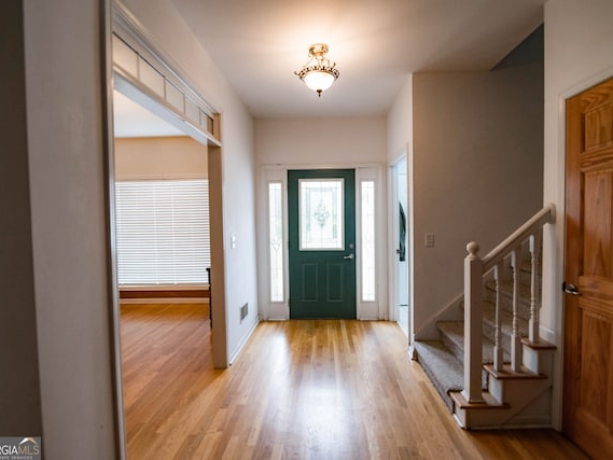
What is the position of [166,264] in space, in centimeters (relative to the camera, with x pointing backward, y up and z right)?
(-546, -60, -243)

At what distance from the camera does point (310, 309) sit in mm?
4442

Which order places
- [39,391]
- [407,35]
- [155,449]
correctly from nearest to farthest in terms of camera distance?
[39,391]
[155,449]
[407,35]

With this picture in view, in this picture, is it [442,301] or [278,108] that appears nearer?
[442,301]

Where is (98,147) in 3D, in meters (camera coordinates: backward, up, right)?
(-1.40, 0.37, -0.92)

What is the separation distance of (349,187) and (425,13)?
2.37m

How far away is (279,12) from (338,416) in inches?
113

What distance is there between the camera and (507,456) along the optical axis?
1763mm

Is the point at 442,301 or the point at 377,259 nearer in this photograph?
the point at 442,301

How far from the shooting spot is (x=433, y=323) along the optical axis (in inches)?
122

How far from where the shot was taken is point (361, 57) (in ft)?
9.01

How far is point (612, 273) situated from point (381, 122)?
327cm

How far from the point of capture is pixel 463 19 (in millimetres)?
2234

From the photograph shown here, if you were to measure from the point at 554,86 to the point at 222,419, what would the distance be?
126 inches

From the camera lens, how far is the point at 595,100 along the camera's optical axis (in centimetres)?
168

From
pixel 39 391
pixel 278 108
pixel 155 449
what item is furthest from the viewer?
pixel 278 108

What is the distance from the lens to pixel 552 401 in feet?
6.47

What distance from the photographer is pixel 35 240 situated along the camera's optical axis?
1086mm

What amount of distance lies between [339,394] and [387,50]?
9.52ft

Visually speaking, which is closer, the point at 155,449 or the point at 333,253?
the point at 155,449

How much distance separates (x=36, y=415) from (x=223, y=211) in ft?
6.68

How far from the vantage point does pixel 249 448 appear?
6.24 ft

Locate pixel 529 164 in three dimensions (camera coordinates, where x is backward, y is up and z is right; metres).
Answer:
(-3.05, 0.67, 2.27)
